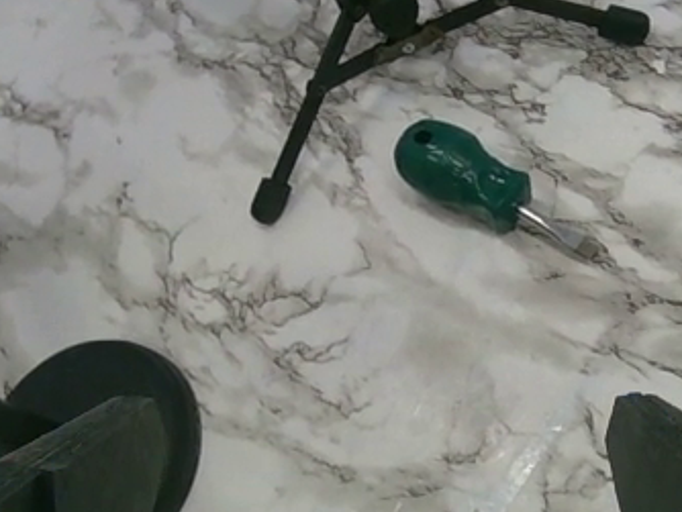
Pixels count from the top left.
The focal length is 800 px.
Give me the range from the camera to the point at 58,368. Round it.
Around 15 in.
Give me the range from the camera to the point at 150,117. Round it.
Around 18 in.
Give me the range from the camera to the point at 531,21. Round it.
Around 16 in.
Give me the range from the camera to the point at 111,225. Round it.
Around 17 in.
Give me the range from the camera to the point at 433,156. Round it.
Around 13 in.
